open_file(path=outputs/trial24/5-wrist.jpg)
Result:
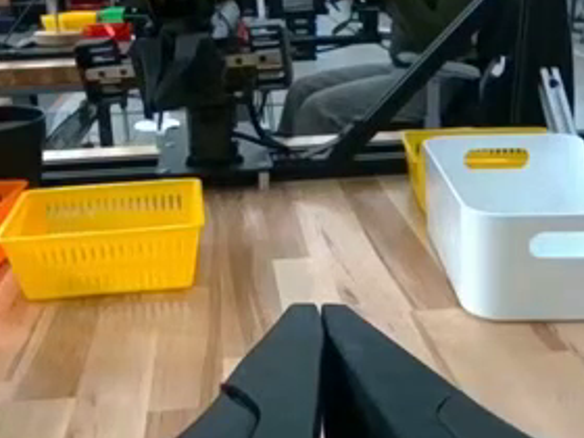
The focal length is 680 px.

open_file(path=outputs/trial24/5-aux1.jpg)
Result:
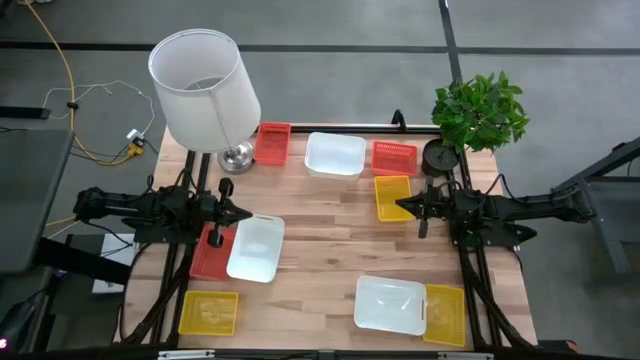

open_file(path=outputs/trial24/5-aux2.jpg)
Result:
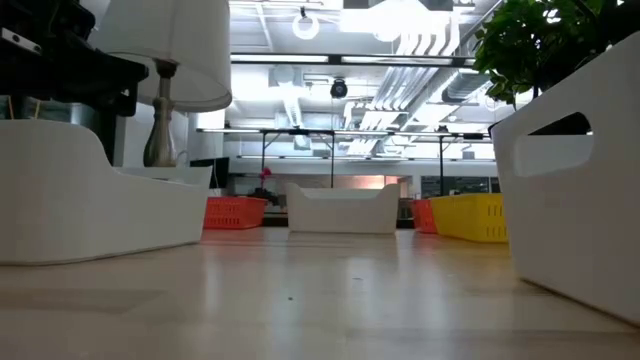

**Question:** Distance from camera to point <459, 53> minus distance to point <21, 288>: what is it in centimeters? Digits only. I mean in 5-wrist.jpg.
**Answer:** 27.3

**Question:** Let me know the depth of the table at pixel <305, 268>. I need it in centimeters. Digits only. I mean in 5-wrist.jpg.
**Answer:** 58.0

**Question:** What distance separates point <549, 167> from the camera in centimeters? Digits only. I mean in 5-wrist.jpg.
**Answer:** 60.3

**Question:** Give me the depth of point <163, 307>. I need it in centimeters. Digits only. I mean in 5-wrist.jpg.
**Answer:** 51.7

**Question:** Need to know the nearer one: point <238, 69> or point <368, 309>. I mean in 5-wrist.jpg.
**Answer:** point <368, 309>

